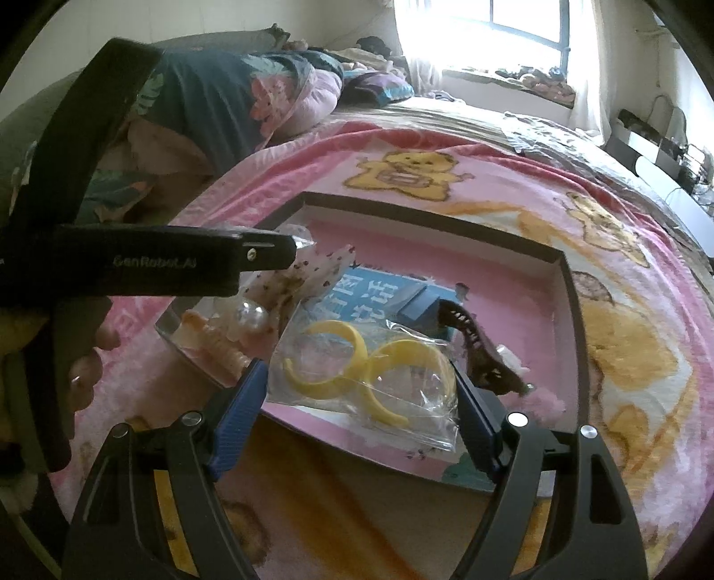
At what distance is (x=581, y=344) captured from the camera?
0.480 feet

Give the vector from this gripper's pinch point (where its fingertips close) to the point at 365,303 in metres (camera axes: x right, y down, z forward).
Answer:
(0.008, -0.028, 0.095)

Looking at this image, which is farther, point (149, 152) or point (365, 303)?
point (149, 152)

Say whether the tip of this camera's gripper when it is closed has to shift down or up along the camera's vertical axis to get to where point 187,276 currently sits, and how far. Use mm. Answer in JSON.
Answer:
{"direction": "up", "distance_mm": 42}

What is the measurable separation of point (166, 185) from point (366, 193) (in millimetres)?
400

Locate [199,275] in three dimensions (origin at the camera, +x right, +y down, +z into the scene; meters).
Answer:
(-0.048, -0.006, 0.075)

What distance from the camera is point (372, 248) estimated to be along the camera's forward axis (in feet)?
0.912

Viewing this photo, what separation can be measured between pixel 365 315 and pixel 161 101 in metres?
0.453

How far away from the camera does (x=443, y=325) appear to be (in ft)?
0.578

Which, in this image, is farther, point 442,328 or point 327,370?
point 442,328

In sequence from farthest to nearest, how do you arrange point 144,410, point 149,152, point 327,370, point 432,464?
point 149,152 → point 144,410 → point 432,464 → point 327,370

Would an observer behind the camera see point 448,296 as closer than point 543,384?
No

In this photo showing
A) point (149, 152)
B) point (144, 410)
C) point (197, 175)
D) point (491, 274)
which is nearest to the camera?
point (144, 410)

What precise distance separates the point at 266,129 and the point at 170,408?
1.576ft

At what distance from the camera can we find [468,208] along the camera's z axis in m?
0.336

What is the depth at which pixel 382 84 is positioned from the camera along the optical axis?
0.969 m

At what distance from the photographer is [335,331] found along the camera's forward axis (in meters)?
0.119

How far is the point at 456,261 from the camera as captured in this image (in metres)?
0.258

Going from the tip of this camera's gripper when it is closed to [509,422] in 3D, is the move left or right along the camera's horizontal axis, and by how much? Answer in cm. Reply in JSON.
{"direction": "right", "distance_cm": 4.5}

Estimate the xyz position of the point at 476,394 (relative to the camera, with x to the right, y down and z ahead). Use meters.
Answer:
(0.042, 0.035, 0.084)

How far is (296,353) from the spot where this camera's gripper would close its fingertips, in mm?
33

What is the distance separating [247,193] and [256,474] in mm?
395

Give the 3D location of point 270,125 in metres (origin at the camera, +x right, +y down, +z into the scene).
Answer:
(-0.158, -0.318, 0.432)

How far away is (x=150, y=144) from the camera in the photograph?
0.360 metres

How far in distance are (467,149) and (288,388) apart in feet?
1.913

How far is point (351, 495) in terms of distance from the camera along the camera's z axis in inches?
4.92

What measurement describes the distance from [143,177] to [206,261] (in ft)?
1.557
